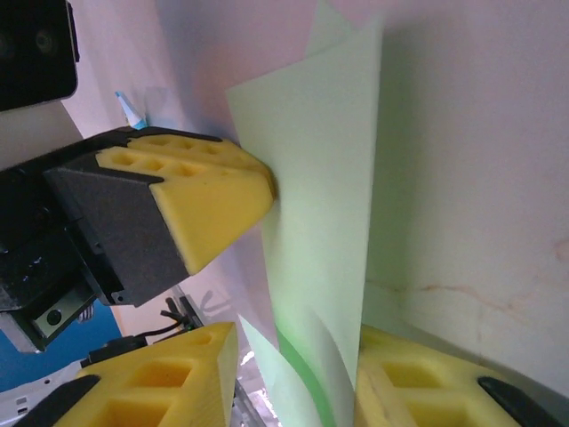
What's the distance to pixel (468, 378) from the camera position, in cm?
6.3
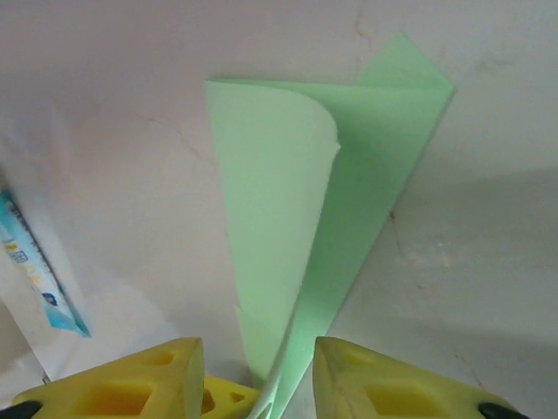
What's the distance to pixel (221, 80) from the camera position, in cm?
13.7
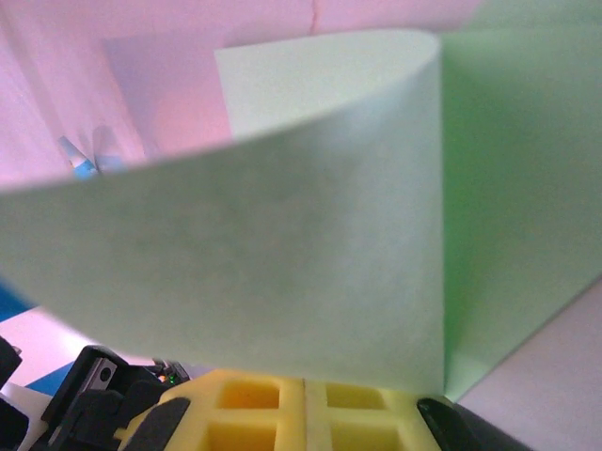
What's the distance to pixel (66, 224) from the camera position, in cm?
5.4
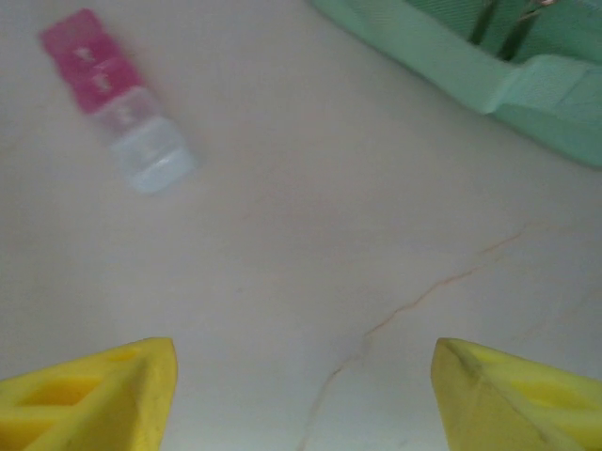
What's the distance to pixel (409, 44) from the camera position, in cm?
21.5
